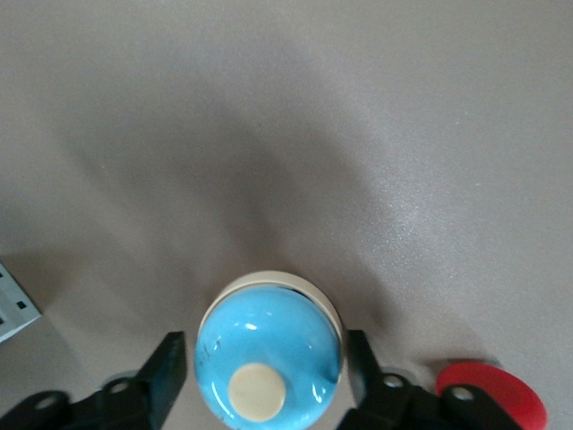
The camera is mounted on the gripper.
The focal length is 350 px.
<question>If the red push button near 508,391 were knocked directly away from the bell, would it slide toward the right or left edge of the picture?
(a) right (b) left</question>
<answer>a</answer>
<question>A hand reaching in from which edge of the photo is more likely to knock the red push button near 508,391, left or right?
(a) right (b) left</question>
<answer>a</answer>
